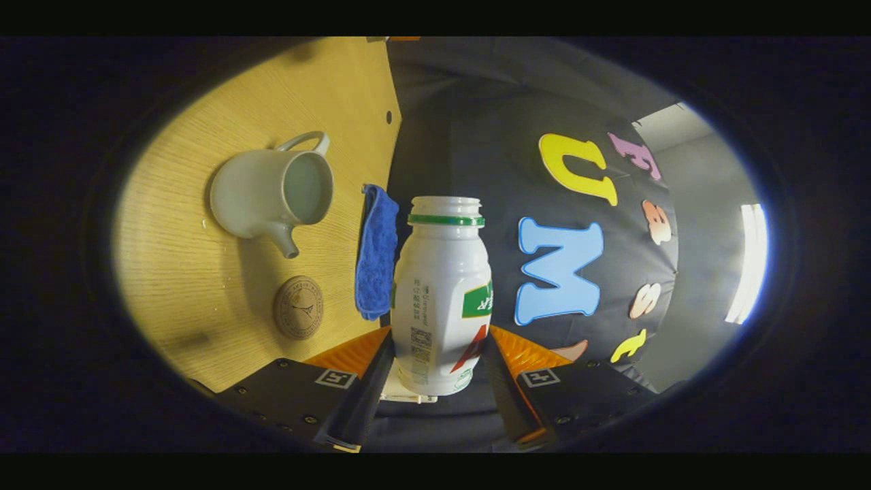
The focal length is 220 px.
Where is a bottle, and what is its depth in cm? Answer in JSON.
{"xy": [443, 280], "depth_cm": 10.0}
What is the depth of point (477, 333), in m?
0.116
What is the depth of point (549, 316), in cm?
53.1
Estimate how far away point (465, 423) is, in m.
0.518
